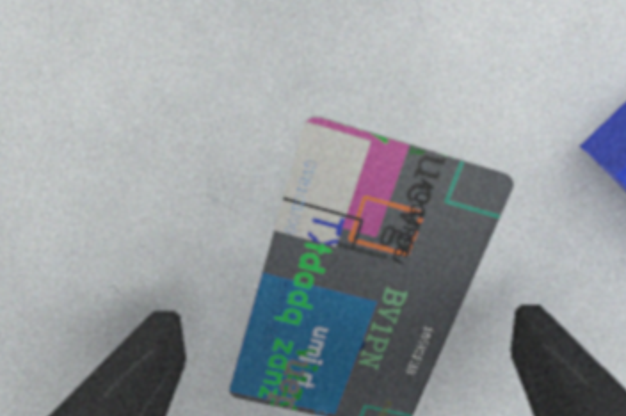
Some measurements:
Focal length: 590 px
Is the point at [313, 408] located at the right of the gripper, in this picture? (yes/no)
no
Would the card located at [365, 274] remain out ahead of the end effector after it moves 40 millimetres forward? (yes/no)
no
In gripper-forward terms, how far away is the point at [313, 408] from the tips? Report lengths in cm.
approx. 1.7 centimetres
